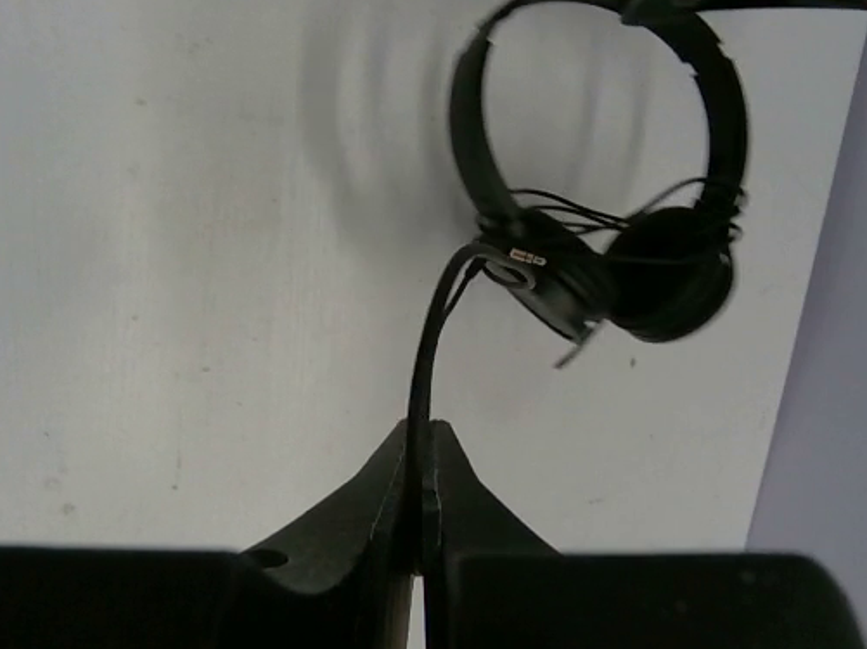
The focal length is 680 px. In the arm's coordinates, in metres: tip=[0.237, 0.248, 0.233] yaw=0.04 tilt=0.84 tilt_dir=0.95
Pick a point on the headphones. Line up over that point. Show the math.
Headphones: pixel (661, 282)
Going straight down, the gripper lands at: (181, 292)
Error right in the image ≈ 0.201 m
Error up in the image ≈ 0.004 m
Image right, in the arm's axes = (cos(yaw), sin(yaw)) = (cos(0.04), sin(0.04)) = (0.999, 0.040)
Image up, in the arm's axes = (-sin(yaw), cos(yaw)) = (-0.040, 0.999)
Move = error right × image right + error up × image up = 0.201 × (0.999, 0.040) + 0.004 × (-0.040, 0.999) = (0.201, 0.012) m
New position = tip + move = (0.237, 0.248) + (0.201, 0.012) = (0.438, 0.260) m
Distance to move = √(0.201² + 0.012²) = 0.201 m
Lined up before moving (within 0.02 m)? 0.201 ≥ 0.02, so no
